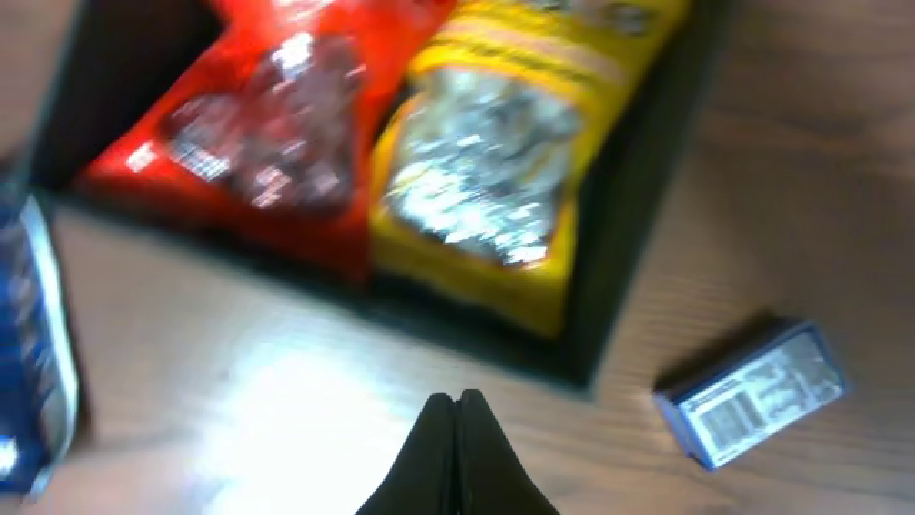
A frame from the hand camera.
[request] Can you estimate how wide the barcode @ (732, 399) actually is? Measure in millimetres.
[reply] Close to 24 mm.
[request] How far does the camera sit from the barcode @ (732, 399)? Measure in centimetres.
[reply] Somewhere near 21.0 cm.
